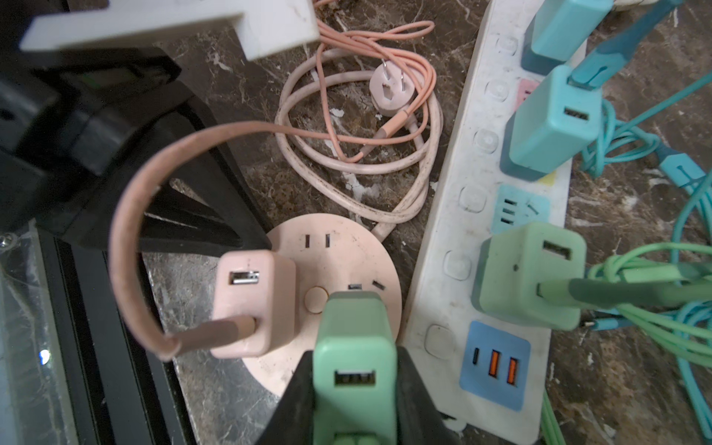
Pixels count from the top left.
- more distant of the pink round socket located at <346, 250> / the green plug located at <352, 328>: pink round socket
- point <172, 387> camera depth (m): 0.16
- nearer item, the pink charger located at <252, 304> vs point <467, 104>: pink charger located at <252, 304>
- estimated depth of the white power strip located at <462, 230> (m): 0.15
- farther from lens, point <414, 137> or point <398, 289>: point <414, 137>
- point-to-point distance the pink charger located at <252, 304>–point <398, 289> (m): 0.08
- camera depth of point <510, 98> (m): 0.18
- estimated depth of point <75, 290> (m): 0.18
